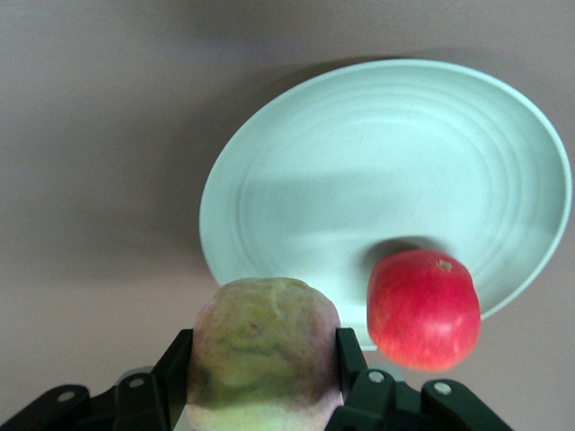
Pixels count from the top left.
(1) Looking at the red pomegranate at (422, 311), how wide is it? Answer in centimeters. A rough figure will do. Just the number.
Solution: 7
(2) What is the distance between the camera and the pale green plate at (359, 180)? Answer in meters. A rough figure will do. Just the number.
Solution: 0.22
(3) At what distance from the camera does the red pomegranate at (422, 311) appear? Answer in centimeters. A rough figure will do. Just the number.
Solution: 20
